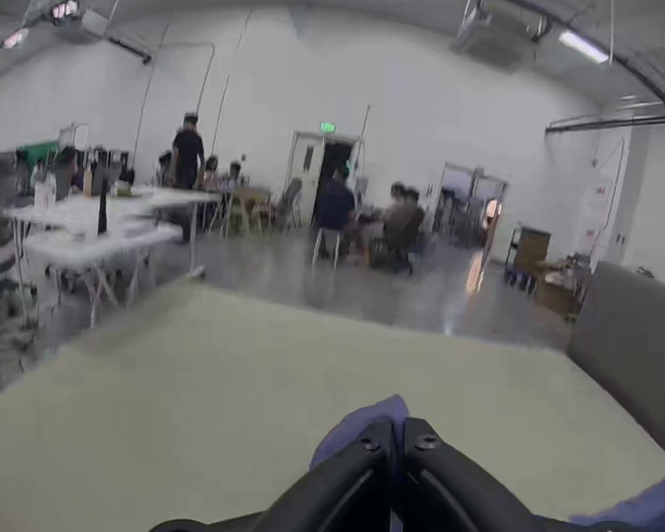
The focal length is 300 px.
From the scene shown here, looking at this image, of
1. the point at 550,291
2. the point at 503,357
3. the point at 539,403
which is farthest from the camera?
the point at 550,291

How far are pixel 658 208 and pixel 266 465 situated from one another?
27.321 ft

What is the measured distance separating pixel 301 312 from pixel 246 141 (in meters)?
6.403

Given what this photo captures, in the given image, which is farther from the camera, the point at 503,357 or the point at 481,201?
the point at 481,201

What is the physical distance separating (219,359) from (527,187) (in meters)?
7.682

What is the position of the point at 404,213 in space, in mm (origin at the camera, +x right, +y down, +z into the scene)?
(956, -719, 4007)

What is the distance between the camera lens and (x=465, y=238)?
6770 millimetres

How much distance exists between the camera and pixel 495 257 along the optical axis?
677.8 cm

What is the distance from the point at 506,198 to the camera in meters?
6.391

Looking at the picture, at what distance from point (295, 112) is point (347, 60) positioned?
5.425 feet

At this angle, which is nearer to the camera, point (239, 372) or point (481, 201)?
point (239, 372)

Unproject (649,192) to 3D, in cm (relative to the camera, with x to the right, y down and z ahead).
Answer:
(724.0, -199.3, 431.3)

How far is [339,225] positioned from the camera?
3898 millimetres

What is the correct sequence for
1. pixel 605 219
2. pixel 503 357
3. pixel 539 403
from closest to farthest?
pixel 539 403 → pixel 503 357 → pixel 605 219

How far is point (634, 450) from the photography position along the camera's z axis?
0.487 metres

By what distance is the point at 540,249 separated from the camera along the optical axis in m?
4.608

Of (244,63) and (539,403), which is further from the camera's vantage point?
(244,63)

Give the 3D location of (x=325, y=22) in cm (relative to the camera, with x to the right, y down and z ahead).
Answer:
(-45.7, -563.9, 570.3)

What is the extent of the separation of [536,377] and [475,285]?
3.820 metres

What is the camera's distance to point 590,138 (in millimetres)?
5541

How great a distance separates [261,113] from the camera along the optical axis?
640.1 centimetres

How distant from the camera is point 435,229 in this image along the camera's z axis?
6.817 metres

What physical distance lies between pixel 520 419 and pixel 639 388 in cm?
58.0
